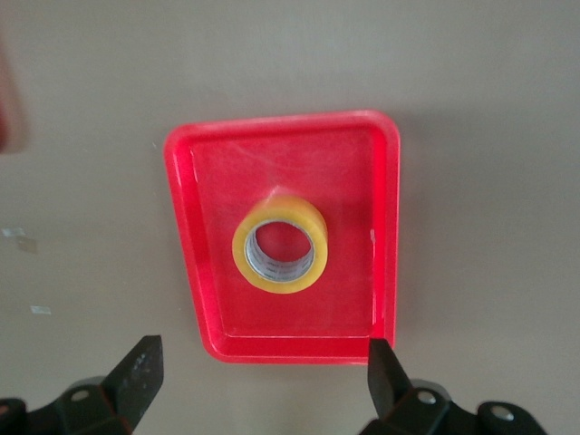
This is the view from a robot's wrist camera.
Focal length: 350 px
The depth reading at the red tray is 0.412 metres.
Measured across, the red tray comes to 0.263 metres.
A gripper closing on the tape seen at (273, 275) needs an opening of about 0.110 metres.
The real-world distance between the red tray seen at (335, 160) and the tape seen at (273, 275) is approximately 0.158 metres.
